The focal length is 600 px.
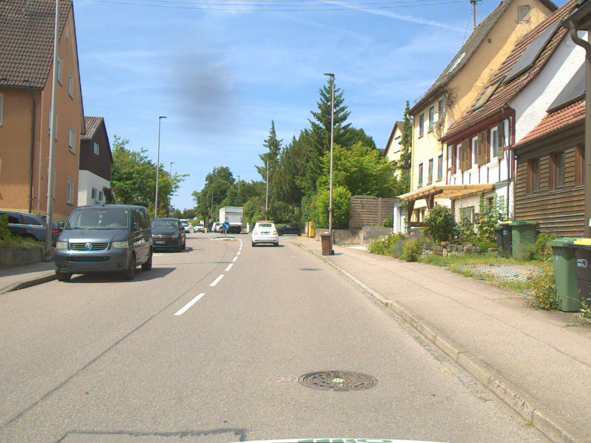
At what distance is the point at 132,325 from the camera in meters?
8.85

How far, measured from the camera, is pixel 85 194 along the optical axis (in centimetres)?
4259

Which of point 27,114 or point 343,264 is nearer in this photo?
point 343,264

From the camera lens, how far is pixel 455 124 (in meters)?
26.7

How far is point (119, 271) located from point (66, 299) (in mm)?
3303

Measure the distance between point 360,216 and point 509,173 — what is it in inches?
691

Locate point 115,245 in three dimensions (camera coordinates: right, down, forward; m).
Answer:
(-4.56, 0.58, 15.26)

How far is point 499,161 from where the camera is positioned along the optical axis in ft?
68.0

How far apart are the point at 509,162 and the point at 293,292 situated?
1067 cm

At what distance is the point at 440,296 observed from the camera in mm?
10831

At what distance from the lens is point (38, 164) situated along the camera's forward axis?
27039 mm

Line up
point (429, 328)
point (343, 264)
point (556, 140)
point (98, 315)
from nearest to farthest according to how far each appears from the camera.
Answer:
point (429, 328) → point (98, 315) → point (556, 140) → point (343, 264)

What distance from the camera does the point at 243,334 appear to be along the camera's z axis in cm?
813

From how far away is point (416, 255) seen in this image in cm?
1939

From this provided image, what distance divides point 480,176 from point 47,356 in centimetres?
1881

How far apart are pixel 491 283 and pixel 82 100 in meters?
30.1

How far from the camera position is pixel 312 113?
171 ft

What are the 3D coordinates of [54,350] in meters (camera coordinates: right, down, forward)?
(-2.85, 1.45, 7.16)

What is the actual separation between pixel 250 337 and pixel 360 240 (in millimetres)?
28771

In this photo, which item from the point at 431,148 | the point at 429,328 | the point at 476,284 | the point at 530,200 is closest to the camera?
the point at 429,328

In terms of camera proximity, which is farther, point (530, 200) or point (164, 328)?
point (530, 200)

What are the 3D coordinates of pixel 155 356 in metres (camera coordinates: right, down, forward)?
(-1.59, 1.47, 6.88)
